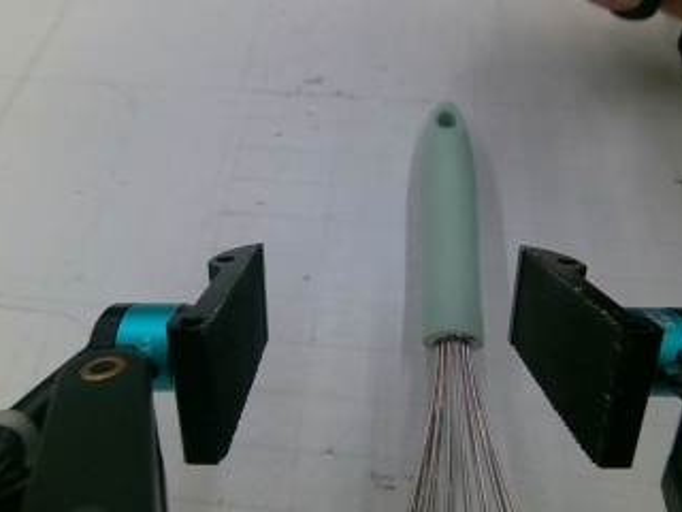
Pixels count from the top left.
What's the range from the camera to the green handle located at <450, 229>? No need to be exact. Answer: 0.18 m
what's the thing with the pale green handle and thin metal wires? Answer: it's a whisk.
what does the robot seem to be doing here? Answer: it looks like it's lining up its open jaws to pick up a whisk.
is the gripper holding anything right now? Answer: no, nothing
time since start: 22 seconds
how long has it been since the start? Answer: 22 seconds
